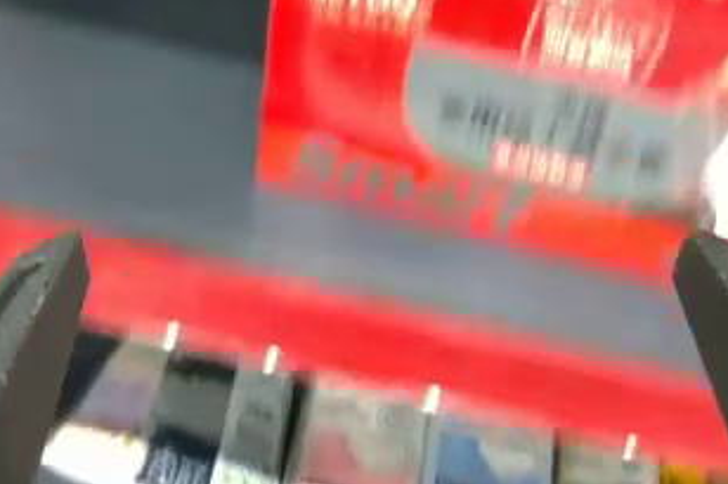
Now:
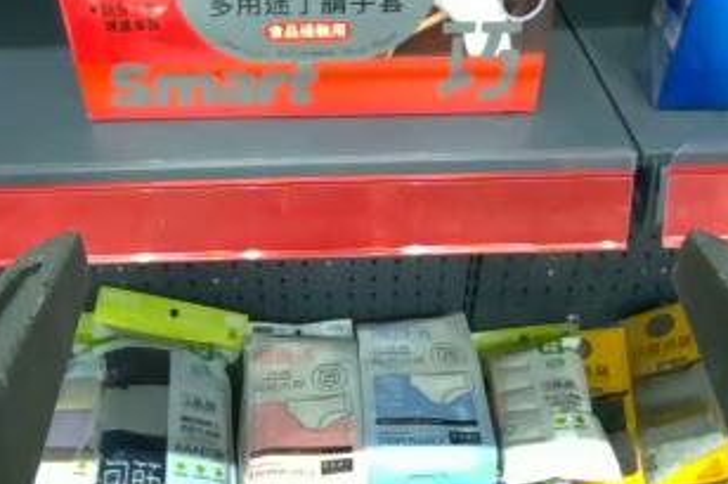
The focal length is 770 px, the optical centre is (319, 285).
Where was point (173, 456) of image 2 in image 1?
[222, 464]
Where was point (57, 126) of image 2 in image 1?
[219, 176]
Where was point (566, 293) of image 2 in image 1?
hidden
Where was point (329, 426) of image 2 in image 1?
[385, 471]
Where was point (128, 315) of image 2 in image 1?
hidden
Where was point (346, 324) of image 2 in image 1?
hidden
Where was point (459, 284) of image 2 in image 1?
hidden
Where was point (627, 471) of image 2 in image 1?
out of view
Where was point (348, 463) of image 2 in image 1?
out of view
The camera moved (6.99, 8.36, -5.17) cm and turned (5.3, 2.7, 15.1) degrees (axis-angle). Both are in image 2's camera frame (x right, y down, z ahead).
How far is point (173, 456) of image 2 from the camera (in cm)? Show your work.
In image 1: (222, 464)
Lens distortion: small
Corrected for the turn = (222, 464) rotated by (-5.3, -2.7, -15.1) degrees = (243, 566)
Parallax in y = 566 - 456 = 110 px
Pixels from centre = 566 - 285 = 281 px
Depth = (focal length * move down - pixels from centre * move ahead) / parallax = (770 * 8.36 - 281 * (-5.17)) / 110 = (6437.2 - (-1452.77)) / 110 = 7889.97 / 110 = 71.7 cm
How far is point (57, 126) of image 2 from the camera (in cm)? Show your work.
In image 1: (219, 176)
Lens distortion: small
Corrected for the turn = (219, 176) rotated by (-5.3, -2.7, -15.1) degrees = (167, 281)
Parallax in y = 281 - 126 = 155 px
Pixels from centre = 281 - 285 = -4 px
Depth = (focal length * move down - pixels from centre * move ahead) / parallax = (770 * 8.36 - (-4) * (-5.17)) / 155 = (6437.2 - 20.68) / 155 = 6416.52 / 155 = 41.4 cm
